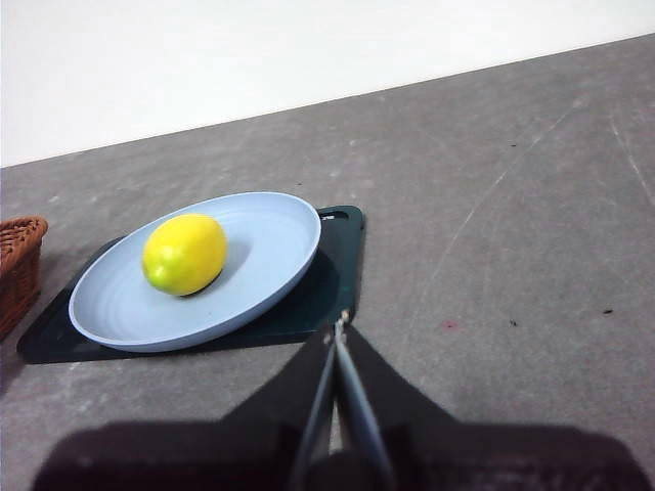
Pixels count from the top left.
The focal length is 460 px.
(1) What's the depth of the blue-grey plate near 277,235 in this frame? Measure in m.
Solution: 0.396 meters
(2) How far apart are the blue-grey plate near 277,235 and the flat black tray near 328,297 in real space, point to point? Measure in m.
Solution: 0.095 meters
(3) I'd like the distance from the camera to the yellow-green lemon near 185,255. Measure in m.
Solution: 0.330 meters
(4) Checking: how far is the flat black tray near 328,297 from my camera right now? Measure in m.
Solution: 0.325 meters
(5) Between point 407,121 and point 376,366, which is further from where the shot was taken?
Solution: point 407,121
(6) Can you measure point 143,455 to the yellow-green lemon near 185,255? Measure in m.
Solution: 0.290 meters
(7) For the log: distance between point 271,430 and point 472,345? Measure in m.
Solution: 0.232 meters
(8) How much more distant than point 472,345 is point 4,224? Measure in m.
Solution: 0.157 meters
